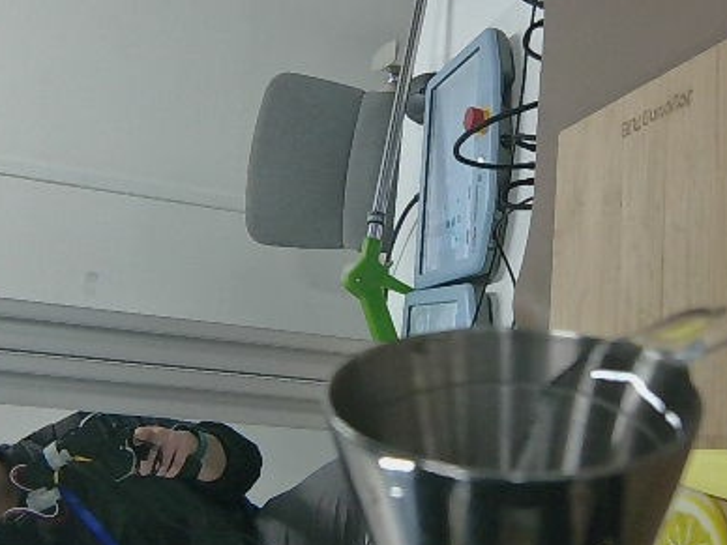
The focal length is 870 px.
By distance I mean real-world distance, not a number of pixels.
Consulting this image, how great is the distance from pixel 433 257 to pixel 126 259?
5.051ft

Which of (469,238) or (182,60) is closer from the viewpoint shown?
(469,238)

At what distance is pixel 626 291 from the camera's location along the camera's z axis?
504mm

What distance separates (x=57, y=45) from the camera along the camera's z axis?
245.7cm

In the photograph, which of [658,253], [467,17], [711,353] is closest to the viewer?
[711,353]

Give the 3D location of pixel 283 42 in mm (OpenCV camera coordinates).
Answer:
(-244, -707, 2656)

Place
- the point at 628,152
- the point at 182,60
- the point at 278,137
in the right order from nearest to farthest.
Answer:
the point at 628,152 < the point at 278,137 < the point at 182,60

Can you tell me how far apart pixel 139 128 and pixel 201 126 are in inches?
6.76

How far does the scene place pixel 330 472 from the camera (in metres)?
1.460

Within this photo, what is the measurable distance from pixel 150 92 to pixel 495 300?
5.957 ft

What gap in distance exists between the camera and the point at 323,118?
2164 mm

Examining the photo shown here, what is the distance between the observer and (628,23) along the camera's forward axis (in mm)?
567

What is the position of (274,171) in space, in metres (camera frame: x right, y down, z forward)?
(-0.218, -0.249, 2.148)

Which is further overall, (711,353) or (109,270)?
(109,270)

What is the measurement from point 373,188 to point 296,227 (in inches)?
8.43

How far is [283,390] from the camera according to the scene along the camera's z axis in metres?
0.576

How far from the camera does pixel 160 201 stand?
2.493m

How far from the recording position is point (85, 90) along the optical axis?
2466 millimetres

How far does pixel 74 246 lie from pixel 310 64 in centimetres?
87.5

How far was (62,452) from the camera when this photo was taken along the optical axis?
116.2cm

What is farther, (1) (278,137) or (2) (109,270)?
(2) (109,270)

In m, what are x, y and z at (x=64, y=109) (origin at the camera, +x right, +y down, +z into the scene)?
(-0.822, -0.451, 2.444)

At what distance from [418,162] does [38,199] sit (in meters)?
1.490
